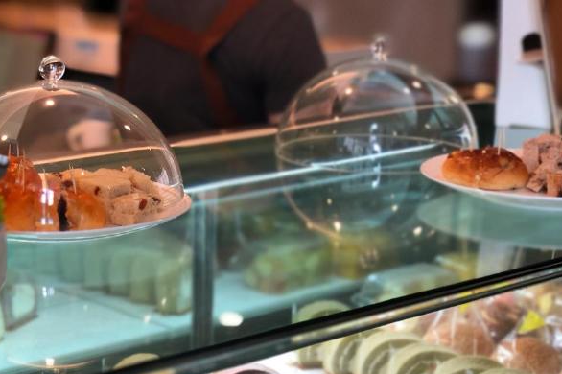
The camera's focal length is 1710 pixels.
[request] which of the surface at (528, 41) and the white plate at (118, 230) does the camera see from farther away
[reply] the surface at (528, 41)
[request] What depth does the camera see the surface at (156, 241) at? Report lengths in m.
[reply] about 1.85 meters
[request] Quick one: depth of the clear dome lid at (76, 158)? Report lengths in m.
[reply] about 1.85 meters
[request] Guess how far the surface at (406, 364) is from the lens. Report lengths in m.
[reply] about 2.09 meters
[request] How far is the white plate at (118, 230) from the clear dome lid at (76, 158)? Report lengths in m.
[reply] about 0.16 meters
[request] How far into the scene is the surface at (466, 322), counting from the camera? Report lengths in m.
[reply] about 2.20 meters
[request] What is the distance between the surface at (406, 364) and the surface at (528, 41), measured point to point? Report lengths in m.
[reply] about 0.65 meters
